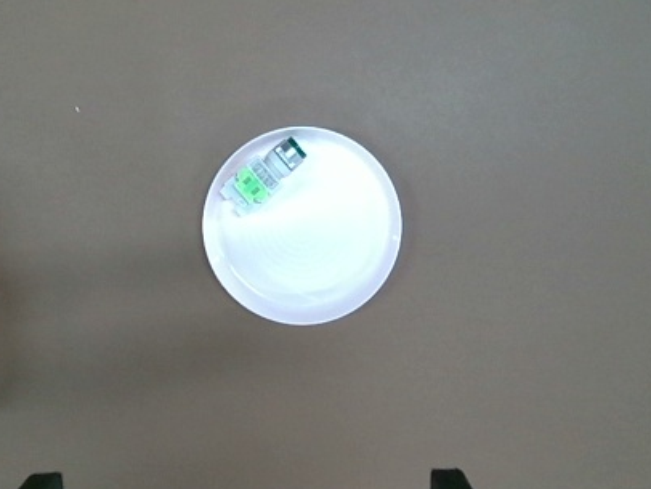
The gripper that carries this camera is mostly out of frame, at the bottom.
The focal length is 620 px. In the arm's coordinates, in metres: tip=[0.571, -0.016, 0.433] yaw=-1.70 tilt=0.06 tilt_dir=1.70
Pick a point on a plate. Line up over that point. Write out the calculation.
Plate: at (311, 255)
Going straight down, the gripper lands at: (301, 259)
Gap right in the image ~ 0.010 m
Gap up in the image ~ 0.004 m
Image right, in the arm's axes = (cos(yaw), sin(yaw)) = (cos(-1.70), sin(-1.70)) = (-0.129, -0.992)
Image up, in the arm's axes = (-sin(yaw), cos(yaw)) = (0.992, -0.129)
Move = gap right * image right + gap up * image up = 0.010 * (-0.129, -0.992) + 0.004 * (0.992, -0.129) = (0.003, -0.010) m
Target = tip + move = (0.571, -0.016) + (0.003, -0.010) = (0.574, -0.026) m
Distance to move = sqrt(0.003**2 + (-0.010)**2) = 0.010 m
Lined up already (within 0.02 m)? 0.010 < 0.02, so yes
